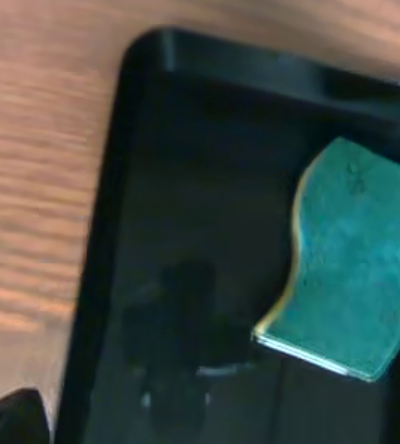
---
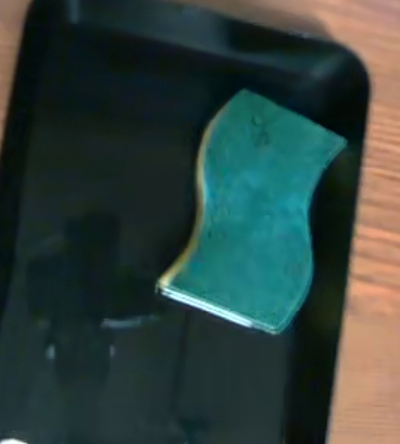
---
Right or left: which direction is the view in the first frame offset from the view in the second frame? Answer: left
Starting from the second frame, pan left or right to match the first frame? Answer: left
